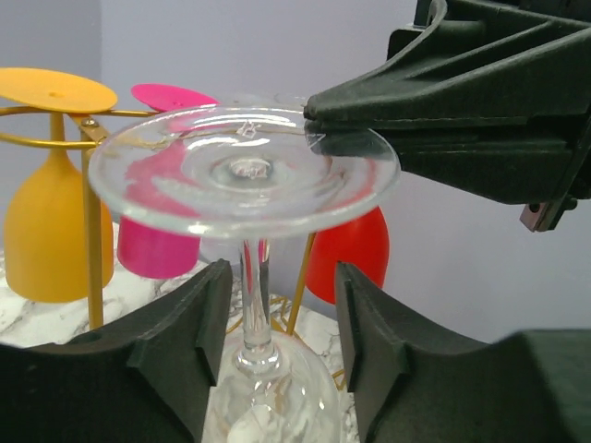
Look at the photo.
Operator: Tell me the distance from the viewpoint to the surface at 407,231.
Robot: about 55 cm
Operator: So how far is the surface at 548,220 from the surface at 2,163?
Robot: about 66 cm
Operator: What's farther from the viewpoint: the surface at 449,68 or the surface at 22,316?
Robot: the surface at 22,316
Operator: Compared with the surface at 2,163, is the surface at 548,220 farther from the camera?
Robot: no
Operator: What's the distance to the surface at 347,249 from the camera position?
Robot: about 35 cm
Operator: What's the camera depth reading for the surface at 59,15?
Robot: about 52 cm
